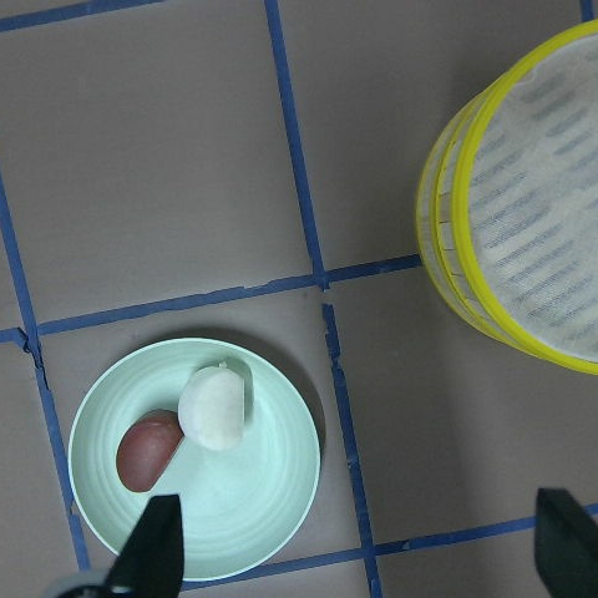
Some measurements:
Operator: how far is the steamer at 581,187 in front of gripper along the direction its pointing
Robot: 235 millimetres forward.
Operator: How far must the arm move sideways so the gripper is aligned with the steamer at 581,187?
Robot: Looks like 164 millimetres to the right.
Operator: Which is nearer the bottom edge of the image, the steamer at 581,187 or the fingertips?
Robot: The fingertips are closer to the bottom edge than the steamer at 581,187.
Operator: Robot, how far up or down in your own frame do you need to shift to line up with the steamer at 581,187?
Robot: Roughly 107 millimetres up.
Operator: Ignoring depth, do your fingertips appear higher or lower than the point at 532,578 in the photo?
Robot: The fingertips are higher in the photo.
